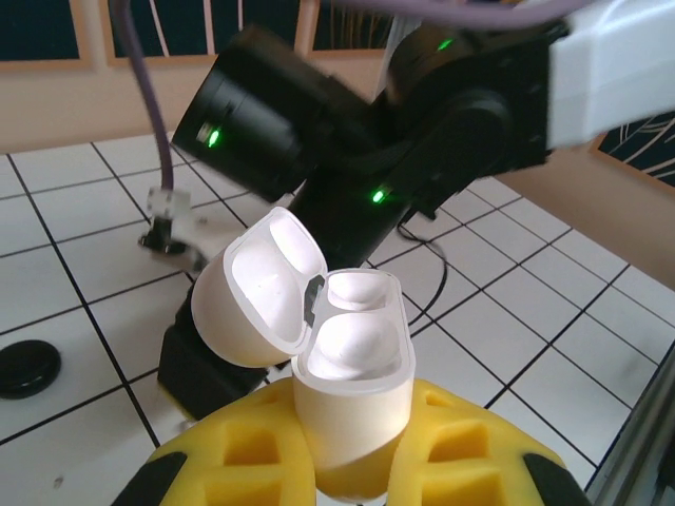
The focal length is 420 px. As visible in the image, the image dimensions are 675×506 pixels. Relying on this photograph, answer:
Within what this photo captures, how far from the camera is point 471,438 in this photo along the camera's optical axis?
0.07 m

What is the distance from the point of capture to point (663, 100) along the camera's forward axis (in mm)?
176

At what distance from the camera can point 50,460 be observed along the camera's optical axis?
11.51 inches

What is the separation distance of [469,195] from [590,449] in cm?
43.4

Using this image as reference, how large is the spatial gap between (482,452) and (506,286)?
0.52 metres

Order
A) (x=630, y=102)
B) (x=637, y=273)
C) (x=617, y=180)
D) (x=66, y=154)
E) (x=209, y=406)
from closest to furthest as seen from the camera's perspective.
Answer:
(x=630, y=102) < (x=209, y=406) < (x=66, y=154) < (x=637, y=273) < (x=617, y=180)

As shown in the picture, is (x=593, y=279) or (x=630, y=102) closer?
(x=630, y=102)

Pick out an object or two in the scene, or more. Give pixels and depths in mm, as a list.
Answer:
- white case [353, 364]: 72 mm

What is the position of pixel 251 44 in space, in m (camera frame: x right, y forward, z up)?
(-0.035, 0.174, 0.088)

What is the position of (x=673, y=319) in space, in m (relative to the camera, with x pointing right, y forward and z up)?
(0.464, 0.567, -0.089)

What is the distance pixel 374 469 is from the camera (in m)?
0.07

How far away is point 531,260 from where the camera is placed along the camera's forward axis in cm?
60.3

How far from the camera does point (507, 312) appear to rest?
510 millimetres

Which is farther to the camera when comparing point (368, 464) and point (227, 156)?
point (227, 156)

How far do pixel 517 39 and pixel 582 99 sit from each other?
0.127 feet

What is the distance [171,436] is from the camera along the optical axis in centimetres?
32.1

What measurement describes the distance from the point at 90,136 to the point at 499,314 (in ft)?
2.01

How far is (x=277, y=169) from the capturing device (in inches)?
7.76
